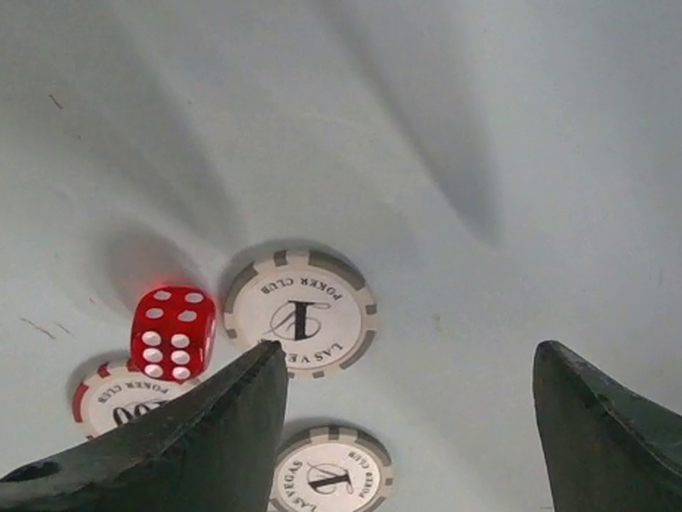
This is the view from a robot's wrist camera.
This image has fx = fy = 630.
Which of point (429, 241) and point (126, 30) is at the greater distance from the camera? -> point (429, 241)
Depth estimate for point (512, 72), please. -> approx. 13.6 cm
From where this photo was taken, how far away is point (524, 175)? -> approx. 14.7 cm
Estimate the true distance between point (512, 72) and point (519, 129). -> approx. 1.3 cm
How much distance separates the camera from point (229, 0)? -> approx. 13.2 cm
